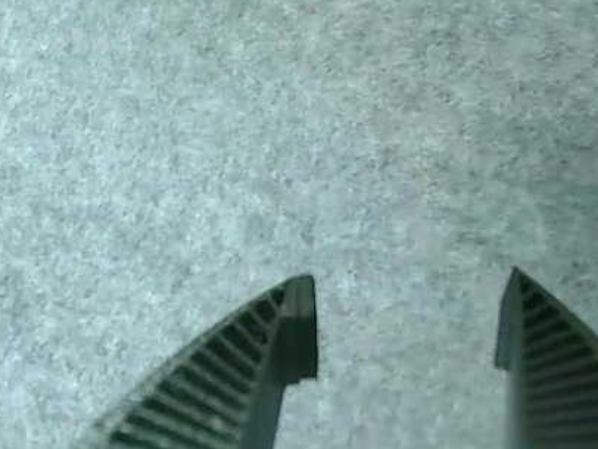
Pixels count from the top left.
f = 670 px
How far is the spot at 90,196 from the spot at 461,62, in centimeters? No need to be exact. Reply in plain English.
Taking depth into account, the spot at 90,196 and the spot at 461,62 are 13cm apart.
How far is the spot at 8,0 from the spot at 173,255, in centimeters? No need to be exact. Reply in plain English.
Taking depth into account, the spot at 8,0 and the spot at 173,255 are 11cm apart.
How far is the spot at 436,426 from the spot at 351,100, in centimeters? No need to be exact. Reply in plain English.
Taking depth into account, the spot at 436,426 and the spot at 351,100 are 10cm apart.
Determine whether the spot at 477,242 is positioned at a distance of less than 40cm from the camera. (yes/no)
yes
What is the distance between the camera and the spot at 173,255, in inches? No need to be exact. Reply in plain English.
Looking through the camera, the spot at 173,255 is about 9in away.
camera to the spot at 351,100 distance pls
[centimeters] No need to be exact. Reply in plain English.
Relative to the camera, the spot at 351,100 sits at a depth of 21cm.
